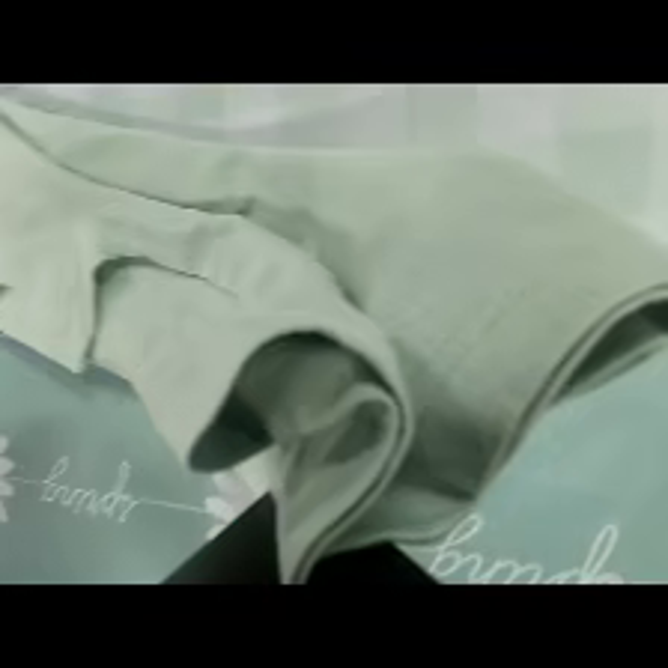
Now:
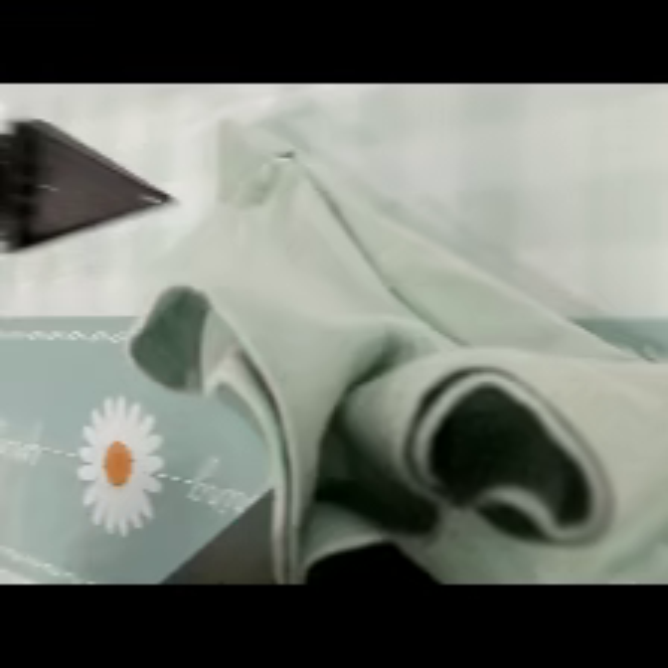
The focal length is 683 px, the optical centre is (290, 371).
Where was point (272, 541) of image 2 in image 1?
on the gripper
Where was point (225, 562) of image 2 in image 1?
on the gripper
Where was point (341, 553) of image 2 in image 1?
on the gripper
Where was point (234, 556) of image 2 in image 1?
on the gripper
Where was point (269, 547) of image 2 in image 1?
on the gripper
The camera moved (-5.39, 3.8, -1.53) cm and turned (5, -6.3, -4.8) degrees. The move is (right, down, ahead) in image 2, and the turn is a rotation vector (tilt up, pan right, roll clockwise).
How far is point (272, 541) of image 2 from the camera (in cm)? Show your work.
Same point in image 1: it moves with the camera, so can't triangulate
Depth ~ 15.5 cm
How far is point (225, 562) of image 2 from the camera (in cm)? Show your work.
Same point in image 1: it moves with the camera, so can't triangulate
Depth ~ 14.1 cm
